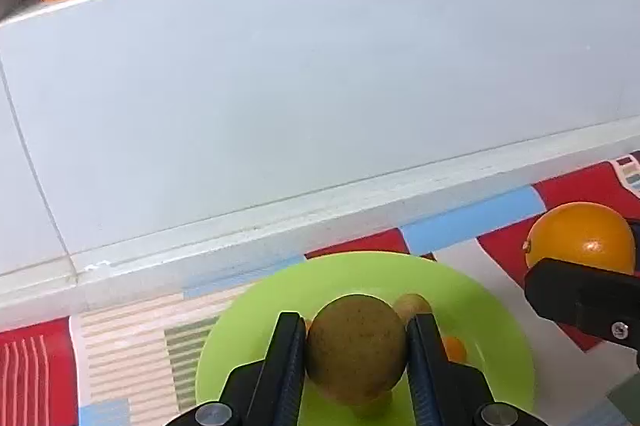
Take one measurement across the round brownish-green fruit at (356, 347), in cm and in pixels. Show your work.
Physical span ≈ 2.8 cm
Edges: (356, 294), (356, 406)
Apparent span = 406 - 294 = 112 px
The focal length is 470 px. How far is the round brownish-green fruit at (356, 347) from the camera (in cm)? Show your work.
Distance = focal length × physical span / apparent span = 470 × 2.8 / 112 = 11.8 cm
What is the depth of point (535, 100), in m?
0.434
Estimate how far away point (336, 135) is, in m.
0.367
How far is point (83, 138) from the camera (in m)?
0.284
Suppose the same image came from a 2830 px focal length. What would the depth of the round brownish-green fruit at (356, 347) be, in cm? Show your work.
Distance = focal length × physical span / apparent span = 2830 × 2.8 / 112 = 70.7 cm
